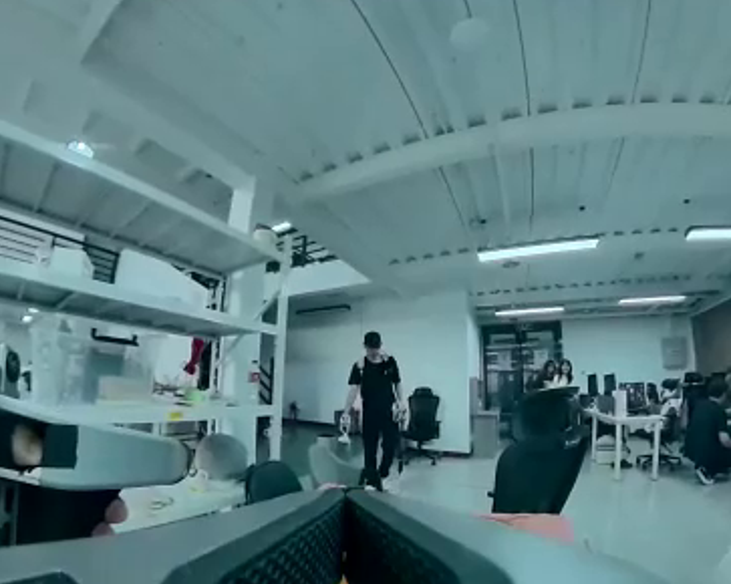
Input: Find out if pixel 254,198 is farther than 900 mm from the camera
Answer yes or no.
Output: Yes.
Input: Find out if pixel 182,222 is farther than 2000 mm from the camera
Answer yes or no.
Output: No.
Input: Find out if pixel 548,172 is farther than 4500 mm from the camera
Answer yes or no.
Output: No.
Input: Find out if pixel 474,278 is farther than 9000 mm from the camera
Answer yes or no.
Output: No.
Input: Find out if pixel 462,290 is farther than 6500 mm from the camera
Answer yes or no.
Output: No.
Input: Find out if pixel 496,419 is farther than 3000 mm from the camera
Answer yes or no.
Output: Yes.
